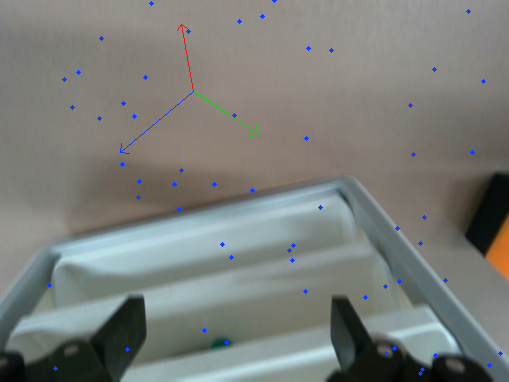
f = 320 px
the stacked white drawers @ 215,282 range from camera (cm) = 21.2
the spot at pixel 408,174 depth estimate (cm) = 28.0
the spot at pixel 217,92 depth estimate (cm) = 23.7
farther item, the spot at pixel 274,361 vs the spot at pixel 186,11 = spot at pixel 186,11
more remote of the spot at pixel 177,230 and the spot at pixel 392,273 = spot at pixel 177,230
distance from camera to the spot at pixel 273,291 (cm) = 21.4
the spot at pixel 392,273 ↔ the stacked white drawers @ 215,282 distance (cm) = 11.5
